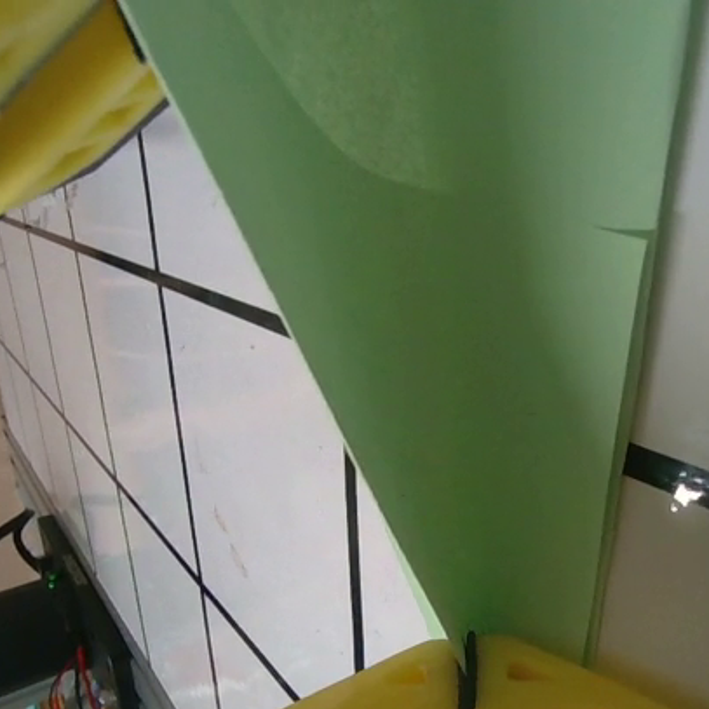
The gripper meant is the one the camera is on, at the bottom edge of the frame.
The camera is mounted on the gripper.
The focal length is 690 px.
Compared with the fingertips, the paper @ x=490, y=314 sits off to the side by 0.002 m to the right.
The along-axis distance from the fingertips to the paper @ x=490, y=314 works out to 0.009 m.
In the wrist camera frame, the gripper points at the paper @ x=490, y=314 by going up.
